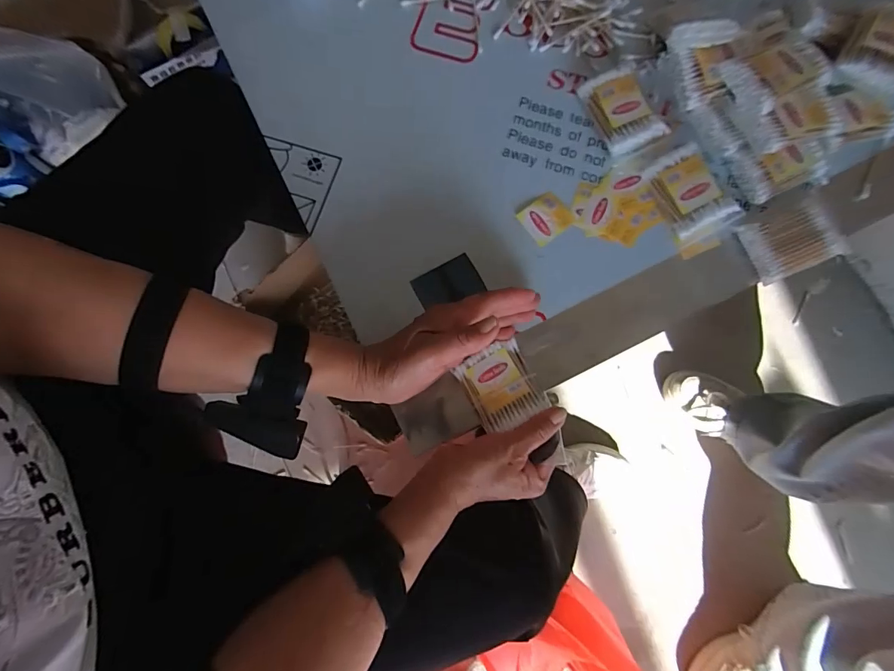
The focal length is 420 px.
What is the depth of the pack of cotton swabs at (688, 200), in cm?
39.0
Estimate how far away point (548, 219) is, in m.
0.400
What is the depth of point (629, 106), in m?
0.394
